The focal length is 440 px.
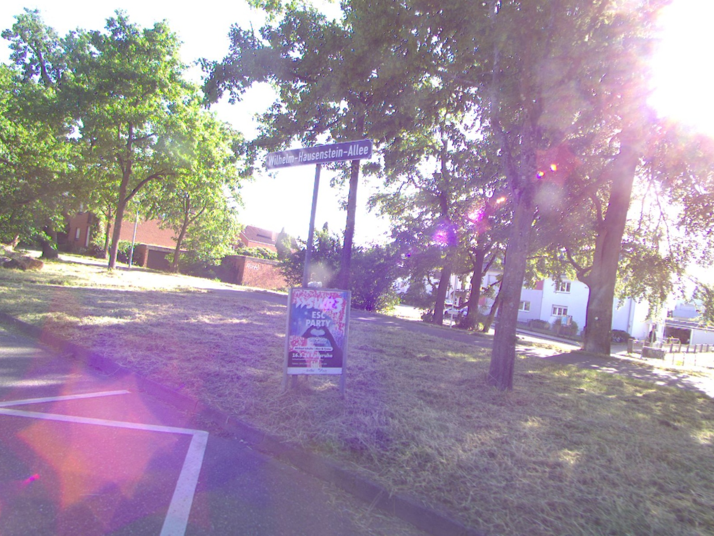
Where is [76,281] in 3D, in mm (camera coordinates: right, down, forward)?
(-9635, 444, 15450)

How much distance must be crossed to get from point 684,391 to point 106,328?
36.8ft

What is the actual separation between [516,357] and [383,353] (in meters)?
2.89

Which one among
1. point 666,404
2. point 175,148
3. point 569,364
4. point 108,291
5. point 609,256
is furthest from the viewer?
point 175,148

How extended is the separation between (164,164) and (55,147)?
273 inches

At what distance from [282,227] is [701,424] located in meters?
39.9

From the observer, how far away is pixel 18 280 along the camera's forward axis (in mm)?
13718

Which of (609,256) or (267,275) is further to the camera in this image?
(267,275)

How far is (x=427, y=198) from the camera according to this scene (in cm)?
2391

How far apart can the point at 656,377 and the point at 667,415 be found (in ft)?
19.0

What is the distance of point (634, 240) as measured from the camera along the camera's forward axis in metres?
17.2

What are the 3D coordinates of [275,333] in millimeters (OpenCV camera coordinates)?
(-1627, 1266, 8841)

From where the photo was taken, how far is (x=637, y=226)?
19.4 m

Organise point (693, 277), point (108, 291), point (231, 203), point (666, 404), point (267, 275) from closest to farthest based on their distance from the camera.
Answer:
point (666, 404), point (108, 291), point (693, 277), point (231, 203), point (267, 275)

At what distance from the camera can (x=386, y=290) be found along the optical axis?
2815 centimetres

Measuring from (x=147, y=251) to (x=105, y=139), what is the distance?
26.2 m

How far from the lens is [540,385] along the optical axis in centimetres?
709

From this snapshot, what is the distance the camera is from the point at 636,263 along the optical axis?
18.1 meters

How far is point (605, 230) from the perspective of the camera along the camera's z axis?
14.7 metres

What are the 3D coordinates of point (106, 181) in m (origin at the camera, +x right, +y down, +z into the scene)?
(-12.51, -4.17, 22.52)

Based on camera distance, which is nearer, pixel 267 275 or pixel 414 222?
pixel 414 222

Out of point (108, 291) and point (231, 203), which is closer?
point (108, 291)

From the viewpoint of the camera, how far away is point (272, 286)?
3498 cm
